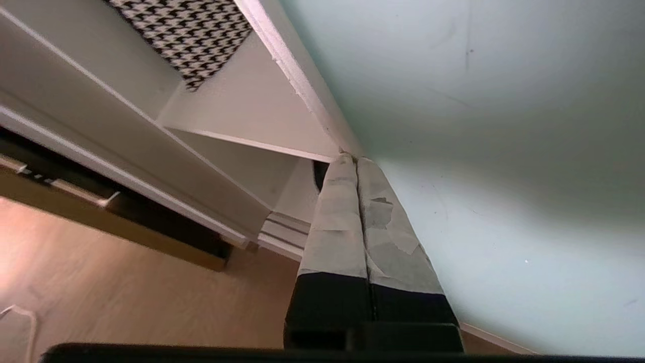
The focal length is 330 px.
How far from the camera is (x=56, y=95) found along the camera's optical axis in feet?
1.633

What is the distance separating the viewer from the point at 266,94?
51.4 centimetres

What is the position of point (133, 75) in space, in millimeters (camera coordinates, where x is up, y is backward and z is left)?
(188, -571, 336)

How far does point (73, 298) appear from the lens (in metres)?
1.268

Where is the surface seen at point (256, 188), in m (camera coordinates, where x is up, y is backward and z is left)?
(-0.018, -0.891, 0.184)

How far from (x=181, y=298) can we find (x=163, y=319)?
0.292 ft

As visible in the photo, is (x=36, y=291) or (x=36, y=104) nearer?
(x=36, y=104)

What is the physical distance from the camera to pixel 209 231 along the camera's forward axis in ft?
3.348

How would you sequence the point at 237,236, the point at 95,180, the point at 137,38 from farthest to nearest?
the point at 237,236, the point at 95,180, the point at 137,38

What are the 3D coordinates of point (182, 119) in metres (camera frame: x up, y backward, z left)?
(0.113, -0.583, 0.254)

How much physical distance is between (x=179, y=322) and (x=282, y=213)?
500 millimetres

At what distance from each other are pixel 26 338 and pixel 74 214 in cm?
100.4

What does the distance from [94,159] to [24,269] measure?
1.370 m

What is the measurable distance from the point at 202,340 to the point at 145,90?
749 mm

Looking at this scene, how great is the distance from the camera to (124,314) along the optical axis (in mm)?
1148

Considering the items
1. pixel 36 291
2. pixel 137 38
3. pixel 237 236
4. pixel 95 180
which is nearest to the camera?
pixel 137 38

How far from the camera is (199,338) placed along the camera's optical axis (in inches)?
38.64

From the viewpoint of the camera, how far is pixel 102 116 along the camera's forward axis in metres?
0.556

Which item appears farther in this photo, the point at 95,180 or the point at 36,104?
the point at 95,180

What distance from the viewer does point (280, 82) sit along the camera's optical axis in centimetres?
51.2

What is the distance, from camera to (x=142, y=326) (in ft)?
3.581

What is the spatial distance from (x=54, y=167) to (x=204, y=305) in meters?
0.577

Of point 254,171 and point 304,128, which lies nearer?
point 304,128
